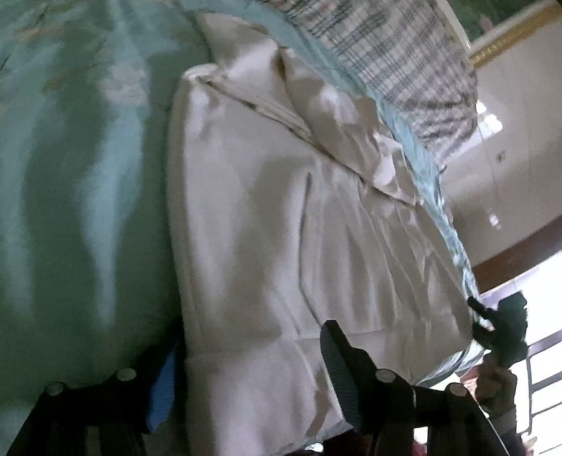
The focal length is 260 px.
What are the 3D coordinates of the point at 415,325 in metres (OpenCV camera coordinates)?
(0.173, 0.118, 0.286)

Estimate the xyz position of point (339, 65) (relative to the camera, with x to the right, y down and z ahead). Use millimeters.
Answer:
(156, -417, 566)

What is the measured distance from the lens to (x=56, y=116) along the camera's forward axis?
4.23 inches

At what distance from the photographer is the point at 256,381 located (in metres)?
0.109

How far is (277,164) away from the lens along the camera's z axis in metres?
0.235

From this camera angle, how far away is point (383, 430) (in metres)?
0.049

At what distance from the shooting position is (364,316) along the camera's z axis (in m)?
0.219

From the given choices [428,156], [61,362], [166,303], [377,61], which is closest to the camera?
[61,362]

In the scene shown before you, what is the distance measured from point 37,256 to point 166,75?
7.67 inches

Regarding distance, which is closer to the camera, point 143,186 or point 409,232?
point 143,186

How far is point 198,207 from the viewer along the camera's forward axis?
146mm

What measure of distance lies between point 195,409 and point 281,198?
0.163m

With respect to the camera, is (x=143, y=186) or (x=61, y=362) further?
(x=143, y=186)

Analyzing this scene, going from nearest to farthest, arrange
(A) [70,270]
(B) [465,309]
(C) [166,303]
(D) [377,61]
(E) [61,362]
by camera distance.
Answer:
(E) [61,362] → (A) [70,270] → (C) [166,303] → (B) [465,309] → (D) [377,61]

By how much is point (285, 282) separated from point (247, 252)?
3.2 centimetres

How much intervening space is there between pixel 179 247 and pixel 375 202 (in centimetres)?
34.1

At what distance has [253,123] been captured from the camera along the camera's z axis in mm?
244

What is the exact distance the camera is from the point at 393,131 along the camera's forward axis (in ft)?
2.304

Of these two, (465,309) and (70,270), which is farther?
(465,309)

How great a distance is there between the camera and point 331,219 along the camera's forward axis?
254 mm

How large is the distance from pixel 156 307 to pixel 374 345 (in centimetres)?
18.8

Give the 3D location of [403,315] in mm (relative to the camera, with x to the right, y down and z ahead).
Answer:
(149, 101, 278)

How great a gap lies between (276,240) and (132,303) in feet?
0.343
